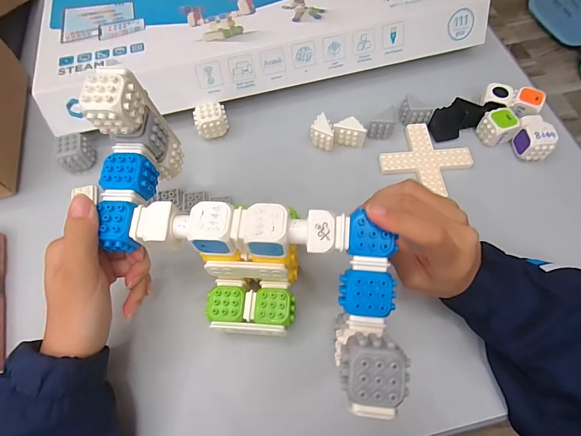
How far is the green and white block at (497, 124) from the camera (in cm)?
39.9
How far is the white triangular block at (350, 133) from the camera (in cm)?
40.7
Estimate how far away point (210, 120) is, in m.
0.401
